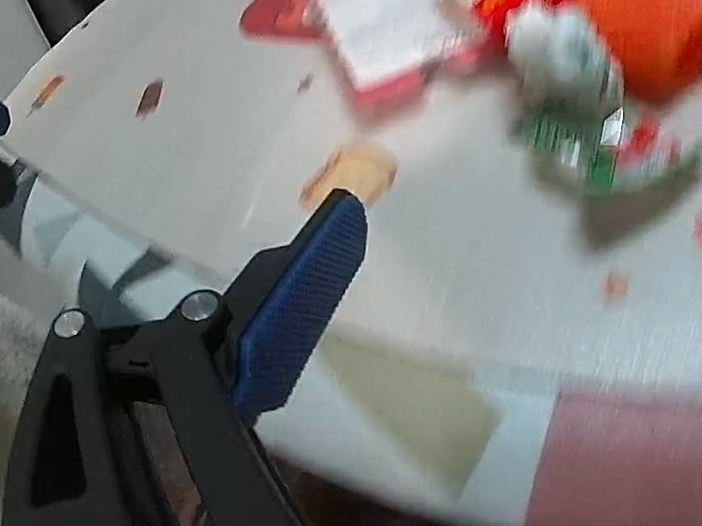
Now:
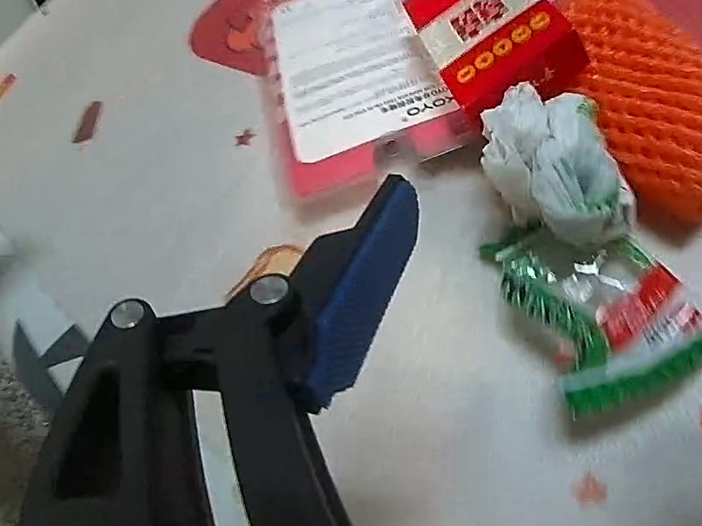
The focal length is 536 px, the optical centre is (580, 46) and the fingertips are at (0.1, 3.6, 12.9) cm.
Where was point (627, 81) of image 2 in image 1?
[608, 4]
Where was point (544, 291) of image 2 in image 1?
[559, 138]
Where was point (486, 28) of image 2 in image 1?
out of view
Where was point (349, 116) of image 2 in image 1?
[398, 53]
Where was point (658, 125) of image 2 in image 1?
[634, 30]
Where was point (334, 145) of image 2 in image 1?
[388, 74]
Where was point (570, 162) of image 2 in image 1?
[573, 45]
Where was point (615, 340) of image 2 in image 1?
[616, 164]
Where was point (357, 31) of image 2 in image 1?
out of view
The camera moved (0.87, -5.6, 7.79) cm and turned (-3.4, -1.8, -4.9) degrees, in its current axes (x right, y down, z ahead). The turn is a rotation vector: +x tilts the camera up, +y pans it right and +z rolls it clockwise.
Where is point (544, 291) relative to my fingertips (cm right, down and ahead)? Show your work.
Match in image 1: (559, 138)
Lens distortion: too large to triangulate
Estimated depth ≈ 16.4 cm
Right of the camera ≈ -1.2 cm
Down from the camera ≈ 8.1 cm
Offset = (right, down, depth) - fingertips = (-1.2, 8.1, 16.4) - (0.1, 3.6, 12.9) = (-1.3, 4.5, 3.5) cm
If I closed now, would that point be between the fingertips? no
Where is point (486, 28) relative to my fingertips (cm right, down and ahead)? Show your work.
Match in image 1: out of view, so can't triangulate
Estimated depth ≈ 22.9 cm
Right of the camera = (x - centre x) × depth / focal length = (486 - 580) × 22.9 / 536 = -4.0 cm
Down from the camera = (y - centre y) × depth / focal length = (28 - 46) × 22.9 / 536 = -0.8 cm
Offset = (right, down, depth) - fingertips = (-4.0, -0.8, 22.9) - (0.1, 3.6, 12.9) = (-4.1, -4.4, 10.0) cm
If I closed now, would that point be between the fingertips? no
